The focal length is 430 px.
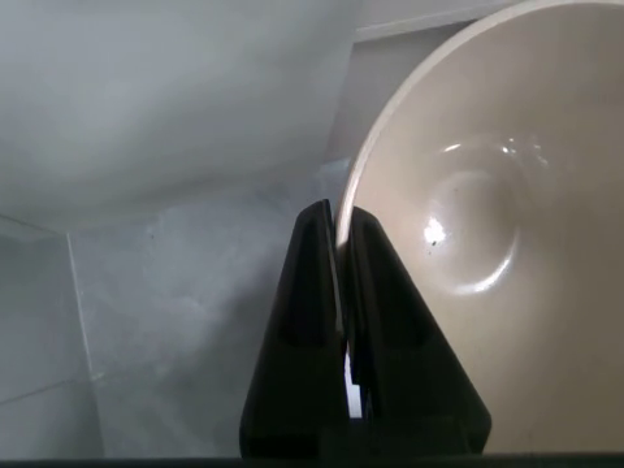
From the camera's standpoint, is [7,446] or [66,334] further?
[66,334]

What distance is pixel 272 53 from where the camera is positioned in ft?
1.044

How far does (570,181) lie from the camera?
0.526ft

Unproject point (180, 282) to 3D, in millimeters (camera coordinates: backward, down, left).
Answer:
(-702, 82, 220)

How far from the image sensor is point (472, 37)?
10.7cm

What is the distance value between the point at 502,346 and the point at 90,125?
1.098 ft

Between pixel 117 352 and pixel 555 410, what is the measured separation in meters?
0.676

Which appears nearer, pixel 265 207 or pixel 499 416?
pixel 499 416

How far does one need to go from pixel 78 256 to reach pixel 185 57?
0.524m

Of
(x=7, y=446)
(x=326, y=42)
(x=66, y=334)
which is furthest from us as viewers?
(x=66, y=334)

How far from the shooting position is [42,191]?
0.436 metres

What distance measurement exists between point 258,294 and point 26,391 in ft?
1.128

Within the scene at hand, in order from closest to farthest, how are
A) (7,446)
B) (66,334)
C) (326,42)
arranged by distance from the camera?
(326,42) < (7,446) < (66,334)

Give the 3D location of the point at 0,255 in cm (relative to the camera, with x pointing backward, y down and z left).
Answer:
(-51.3, 2.7, 38.7)

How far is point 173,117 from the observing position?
1.205 ft

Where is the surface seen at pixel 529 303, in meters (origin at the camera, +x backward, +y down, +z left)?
(-0.168, 0.028, -0.087)

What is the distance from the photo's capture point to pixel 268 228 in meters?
0.730

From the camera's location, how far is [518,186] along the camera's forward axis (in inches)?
6.55

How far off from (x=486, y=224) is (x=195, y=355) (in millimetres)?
613

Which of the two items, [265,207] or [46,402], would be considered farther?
[265,207]

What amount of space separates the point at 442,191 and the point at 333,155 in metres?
0.477

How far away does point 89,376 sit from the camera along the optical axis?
26.01 inches

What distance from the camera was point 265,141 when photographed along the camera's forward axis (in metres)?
0.476
